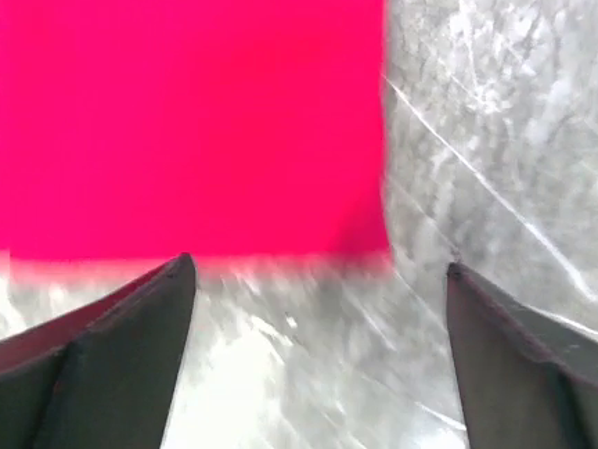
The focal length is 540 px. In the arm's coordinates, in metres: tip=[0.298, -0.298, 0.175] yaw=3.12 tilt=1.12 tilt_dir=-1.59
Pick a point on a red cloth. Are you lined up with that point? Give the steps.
Red cloth: at (186, 60)
Going straight down, the gripper lands at: (333, 310)
Offset right in the picture ≈ -0.085 m
Offset up in the picture ≈ 0.138 m
Picture right, in the arm's axes = (cos(yaw), sin(yaw)) = (cos(3.12), sin(3.12)) = (-1.000, 0.022)
Picture up, in the arm's axes = (-sin(yaw), cos(yaw)) = (-0.022, -1.000)
Move = offset right × picture right + offset up × picture up = -0.085 × (-1.000, 0.022) + 0.138 × (-0.022, -1.000) = (0.082, -0.140) m
New position = tip + move = (0.298, -0.298) + (0.082, -0.140) = (0.380, -0.438) m
Length of the move = √(0.082² + (-0.140)²) = 0.162 m
Lined up (within 0.02 m)? 0.162 ≥ 0.02, so no
